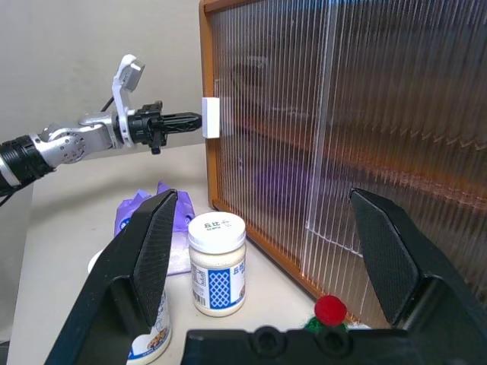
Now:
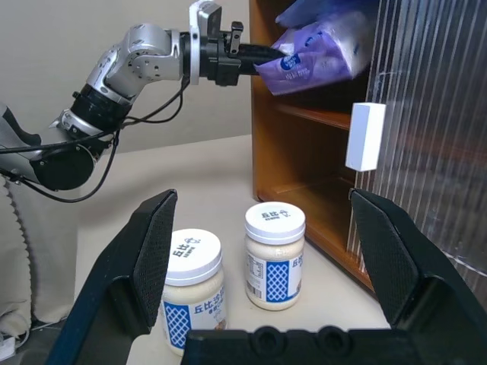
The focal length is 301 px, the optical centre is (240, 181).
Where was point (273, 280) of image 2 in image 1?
[215, 287]
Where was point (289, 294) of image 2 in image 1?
[232, 300]
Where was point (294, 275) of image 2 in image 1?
[235, 282]
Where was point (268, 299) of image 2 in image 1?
[211, 306]
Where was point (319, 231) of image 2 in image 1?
[266, 237]
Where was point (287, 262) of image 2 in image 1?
[228, 270]
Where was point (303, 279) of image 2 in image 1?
[247, 284]
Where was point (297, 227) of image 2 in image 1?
[238, 236]
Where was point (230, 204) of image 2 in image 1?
hidden
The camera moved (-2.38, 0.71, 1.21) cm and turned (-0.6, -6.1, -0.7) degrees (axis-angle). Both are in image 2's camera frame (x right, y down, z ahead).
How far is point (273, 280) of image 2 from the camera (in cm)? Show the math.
In image 1: (215, 287)
Lens distortion: small
With the camera's turn undone = (215, 287) rotated by (0.6, 6.1, 0.7) degrees = (246, 283)
Shift in x = 246 - 273 = -27 px
Pixels from centre = 246 - 240 = 6 px
Depth = (focal length · move right - pixels from centre · move ahead) / shift = (301 · (-2.38) - 6 · 1.21) / (-27) = (-716.38 - 7.26) / (-27) = -723.64 / (-27) = 26.8 cm
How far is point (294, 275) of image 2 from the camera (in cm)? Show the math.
In image 1: (235, 282)
Lens distortion: small
With the camera's turn undone = (235, 282) rotated by (0.6, 6.1, 0.7) degrees = (266, 279)
Shift in x = 266 - 294 = -28 px
Pixels from centre = 266 - 240 = 26 px
Depth = (focal length · move right - pixels from centre · move ahead) / shift = (301 · (-2.38) - 26 · 1.21) / (-28) = (-716.38 - 31.46) / (-28) = -747.84 / (-28) = 26.7 cm
